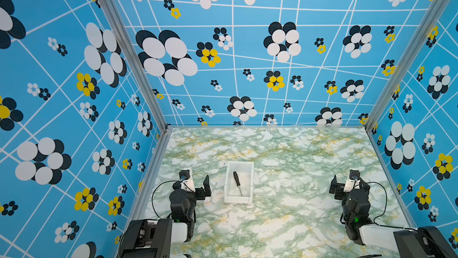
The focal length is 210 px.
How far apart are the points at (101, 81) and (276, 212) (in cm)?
83.8
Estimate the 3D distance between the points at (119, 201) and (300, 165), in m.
0.817
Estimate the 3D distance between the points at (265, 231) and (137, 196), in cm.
62.2
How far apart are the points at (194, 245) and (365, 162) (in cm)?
88.1
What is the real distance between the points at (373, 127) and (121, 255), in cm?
127.6
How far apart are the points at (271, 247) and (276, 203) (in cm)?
18.2
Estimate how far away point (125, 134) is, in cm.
91.6
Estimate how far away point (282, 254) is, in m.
0.804
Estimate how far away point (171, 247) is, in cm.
82.6
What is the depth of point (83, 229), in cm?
69.7
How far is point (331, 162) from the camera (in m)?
1.073
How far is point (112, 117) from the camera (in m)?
0.858
